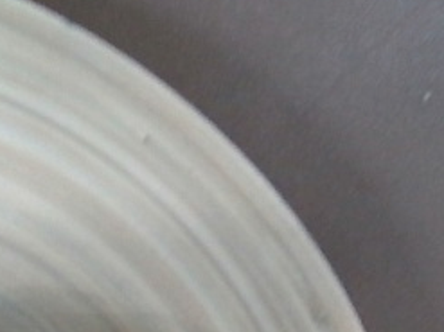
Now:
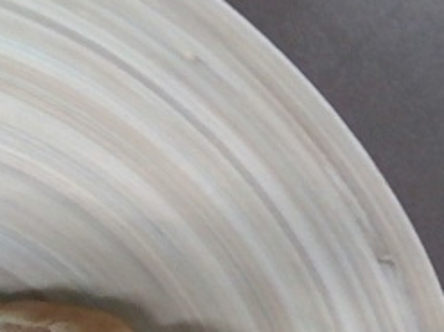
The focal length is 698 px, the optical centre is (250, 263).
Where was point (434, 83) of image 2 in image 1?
[374, 148]
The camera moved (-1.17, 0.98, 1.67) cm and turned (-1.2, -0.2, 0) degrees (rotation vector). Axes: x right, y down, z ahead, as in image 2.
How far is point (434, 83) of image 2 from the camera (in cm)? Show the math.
Same point in image 1: (374, 148)
Lens distortion: small
Corrected for the turn = (374, 148) rotated by (1.2, 0.2, 0) degrees = (377, 133)
Disparity in x = 377 - 434 = -57 px
Pixels from centre = 377 - 250 = 127 px
Depth = (focal length * move right - pixels from centre * move ahead) / disparity = (698 * (-1.17) - 127 * 1.67) / (-57) = (-816.66 - 212.09) / (-57) = -1028.75 / (-57) = 18.0 cm
